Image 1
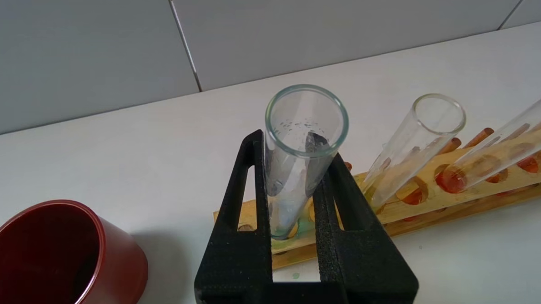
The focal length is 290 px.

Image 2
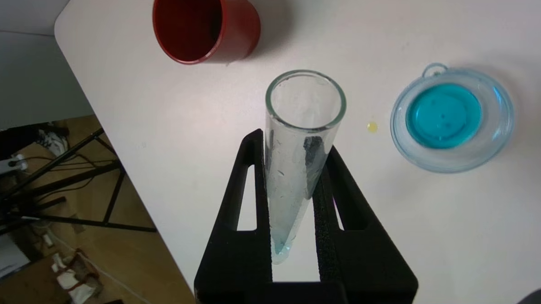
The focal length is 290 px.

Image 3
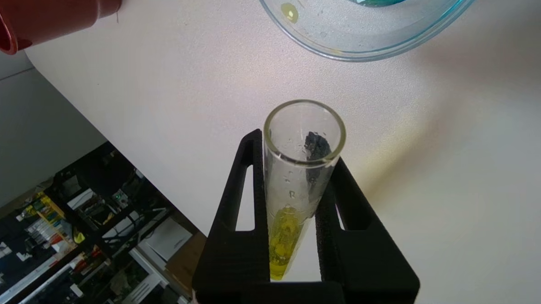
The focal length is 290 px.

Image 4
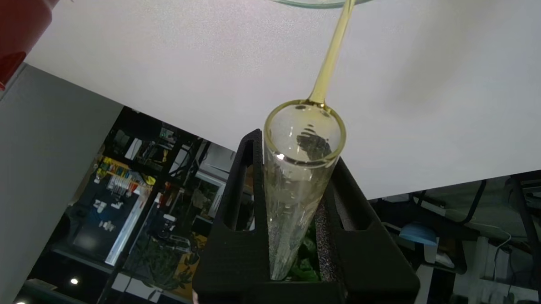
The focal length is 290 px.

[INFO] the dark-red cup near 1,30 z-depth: 17.6cm
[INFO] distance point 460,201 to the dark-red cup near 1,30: 240.2cm
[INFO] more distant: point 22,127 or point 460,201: point 460,201
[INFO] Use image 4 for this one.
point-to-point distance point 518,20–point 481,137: 10.1cm
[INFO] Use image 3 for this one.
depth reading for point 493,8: 11.7cm
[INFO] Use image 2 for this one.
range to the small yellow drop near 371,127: 31.3cm
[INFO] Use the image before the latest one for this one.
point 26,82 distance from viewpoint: 49.9cm
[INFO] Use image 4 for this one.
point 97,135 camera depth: 80.7cm
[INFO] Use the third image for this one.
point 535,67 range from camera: 12.0cm
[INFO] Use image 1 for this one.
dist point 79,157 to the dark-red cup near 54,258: 12.9cm
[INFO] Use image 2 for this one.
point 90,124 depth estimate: 159.2cm
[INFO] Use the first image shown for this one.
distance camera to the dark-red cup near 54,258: 22.8cm
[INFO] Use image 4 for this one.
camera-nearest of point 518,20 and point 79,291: point 518,20
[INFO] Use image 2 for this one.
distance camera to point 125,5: 39.7cm
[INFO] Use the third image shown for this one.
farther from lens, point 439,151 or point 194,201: point 194,201
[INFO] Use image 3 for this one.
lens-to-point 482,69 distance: 13.0cm
